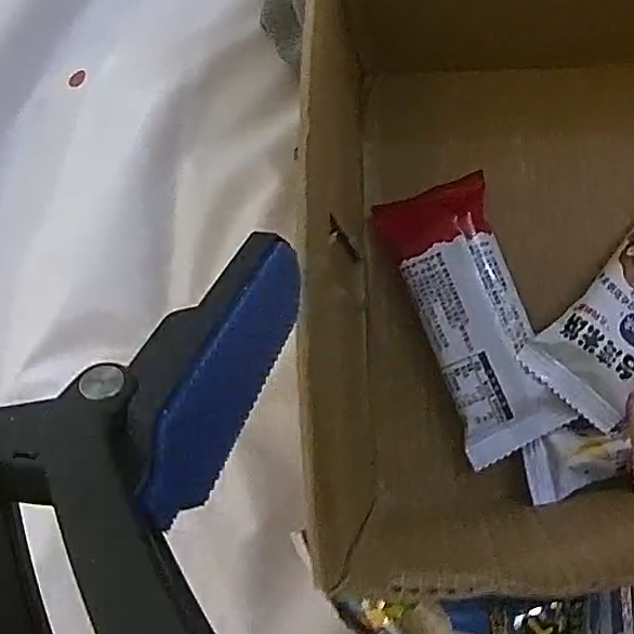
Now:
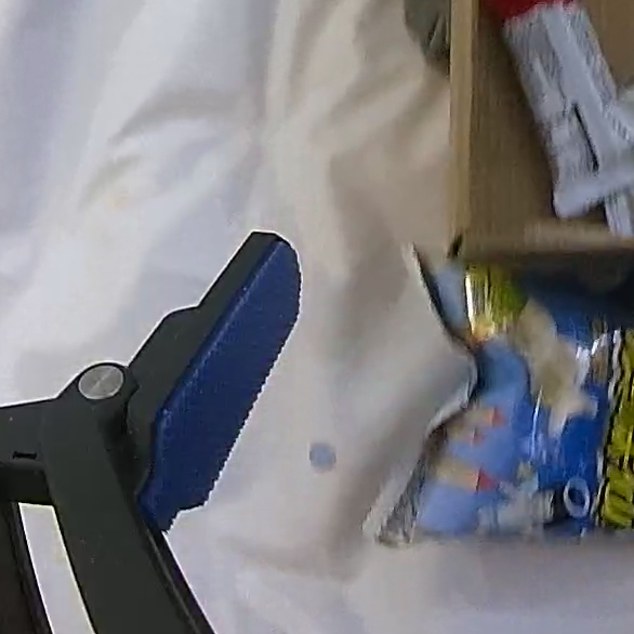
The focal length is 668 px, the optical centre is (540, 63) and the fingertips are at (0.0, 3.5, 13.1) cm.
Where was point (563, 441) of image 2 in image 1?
out of view
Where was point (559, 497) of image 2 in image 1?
out of view
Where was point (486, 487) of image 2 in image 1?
out of view
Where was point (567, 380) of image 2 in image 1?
out of view
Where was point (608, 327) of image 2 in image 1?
[509, 614]
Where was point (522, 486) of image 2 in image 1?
out of view
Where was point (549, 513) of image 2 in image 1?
out of view
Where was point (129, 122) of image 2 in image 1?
[39, 347]
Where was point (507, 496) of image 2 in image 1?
out of view
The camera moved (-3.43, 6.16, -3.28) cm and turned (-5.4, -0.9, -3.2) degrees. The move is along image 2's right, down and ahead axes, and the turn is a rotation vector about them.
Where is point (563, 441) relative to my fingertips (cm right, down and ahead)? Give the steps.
Match in image 1: out of view, so can't triangulate
Depth ≈ 16.4 cm
Right of the camera ≈ 0.7 cm
Down from the camera ≈ 10.5 cm
Offset = (right, down, depth) − fingertips = (0.7, 10.5, 16.4) − (0.0, 3.5, 13.1) = (0.7, 7.0, 3.3) cm
Is that point where the fingertips would close? no
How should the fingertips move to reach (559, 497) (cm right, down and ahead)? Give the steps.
Match in image 1: out of view, so can't triangulate
Depth ≈ 15.9 cm
Right of the camera ≈ 0.5 cm
Down from the camera ≈ 12.2 cm
Offset = (right, down, depth) − fingertips = (0.5, 12.2, 15.9) − (0.0, 3.5, 13.1) = (0.5, 8.7, 2.8) cm
Is that point where the fingertips would close? no
